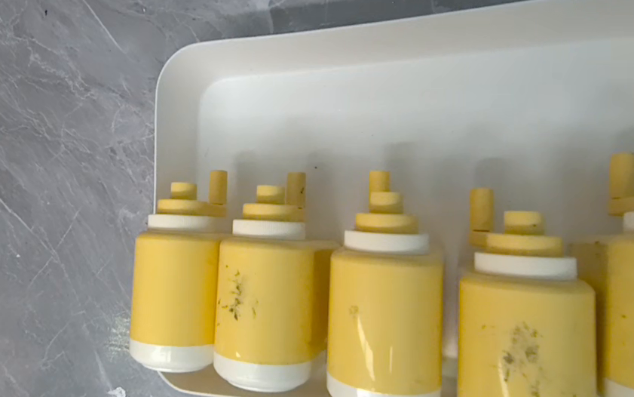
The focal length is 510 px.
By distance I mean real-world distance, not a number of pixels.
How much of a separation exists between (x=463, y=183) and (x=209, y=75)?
161 millimetres

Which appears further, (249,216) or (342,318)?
(249,216)

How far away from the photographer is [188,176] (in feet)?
1.039

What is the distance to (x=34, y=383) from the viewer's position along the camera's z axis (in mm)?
350

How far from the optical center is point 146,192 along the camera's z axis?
336 millimetres

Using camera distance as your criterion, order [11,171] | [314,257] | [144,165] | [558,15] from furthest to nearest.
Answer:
1. [11,171]
2. [144,165]
3. [558,15]
4. [314,257]

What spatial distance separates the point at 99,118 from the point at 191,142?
85 mm

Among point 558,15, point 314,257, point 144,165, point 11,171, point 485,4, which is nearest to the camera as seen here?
point 314,257

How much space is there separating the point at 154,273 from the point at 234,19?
0.173 metres

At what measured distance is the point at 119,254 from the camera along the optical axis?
33.8 centimetres

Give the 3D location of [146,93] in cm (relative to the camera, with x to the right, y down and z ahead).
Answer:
(-12.1, -6.9, 34.0)

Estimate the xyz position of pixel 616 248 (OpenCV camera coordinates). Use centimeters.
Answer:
(10.6, 1.7, 20.7)

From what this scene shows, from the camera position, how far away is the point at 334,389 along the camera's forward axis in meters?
0.217

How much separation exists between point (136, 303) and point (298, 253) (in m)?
0.084

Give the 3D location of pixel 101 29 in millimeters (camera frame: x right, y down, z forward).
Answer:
(-161, -117, 352)

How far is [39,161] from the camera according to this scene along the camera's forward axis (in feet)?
1.179

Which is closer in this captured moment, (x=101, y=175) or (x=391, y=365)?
(x=391, y=365)

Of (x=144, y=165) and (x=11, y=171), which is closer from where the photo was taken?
(x=144, y=165)

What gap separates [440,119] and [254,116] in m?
0.110

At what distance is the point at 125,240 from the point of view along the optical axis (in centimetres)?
33.8

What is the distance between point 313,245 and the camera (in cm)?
23.6

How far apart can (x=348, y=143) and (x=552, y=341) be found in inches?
5.78

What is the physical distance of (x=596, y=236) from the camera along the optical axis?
0.812ft
